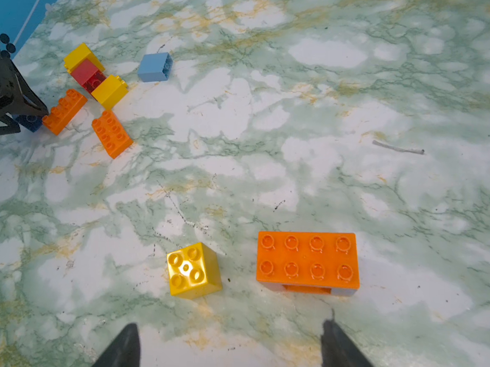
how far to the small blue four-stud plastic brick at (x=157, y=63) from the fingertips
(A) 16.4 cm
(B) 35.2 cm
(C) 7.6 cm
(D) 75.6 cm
B
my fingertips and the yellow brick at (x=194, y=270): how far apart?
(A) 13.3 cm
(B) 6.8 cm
A
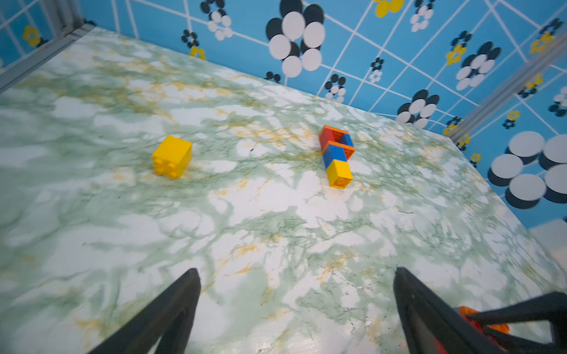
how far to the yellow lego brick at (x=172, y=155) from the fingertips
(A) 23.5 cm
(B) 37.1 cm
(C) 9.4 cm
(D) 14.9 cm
A
